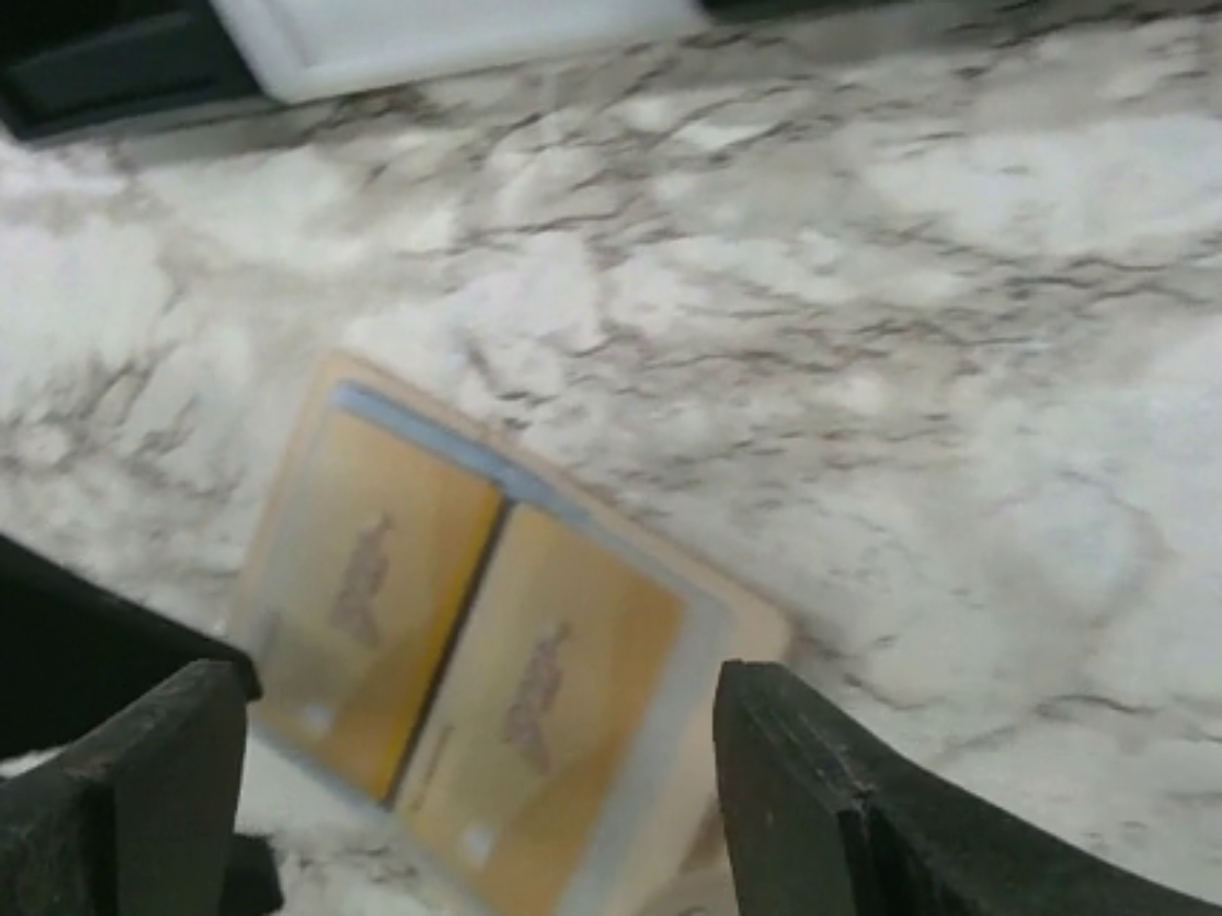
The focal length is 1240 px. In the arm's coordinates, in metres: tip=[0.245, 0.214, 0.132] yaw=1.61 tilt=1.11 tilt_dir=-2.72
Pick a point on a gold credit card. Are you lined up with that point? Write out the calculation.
Gold credit card: at (568, 639)
Going straight down, the gripper lands at: (872, 671)
Error right in the image ≈ -0.064 m
Error up in the image ≈ 0.007 m
Image right, in the arm's axes = (cos(yaw), sin(yaw)) = (cos(1.61), sin(1.61)) = (-0.039, 0.999)
Image up, in the arm's axes = (-sin(yaw), cos(yaw)) = (-0.999, -0.039)
Move = error right × image right + error up × image up = -0.064 × (-0.039, 0.999) + 0.007 × (-0.999, -0.039) = (-0.004, -0.064) m
Goal = tip + move = (0.245, 0.214) + (-0.004, -0.064) = (0.241, 0.150) m
Length of the move = √((-0.004)² + (-0.064)²) = 0.064 m
Lined up (within 0.02 m)? 0.064 ≥ 0.02, so no
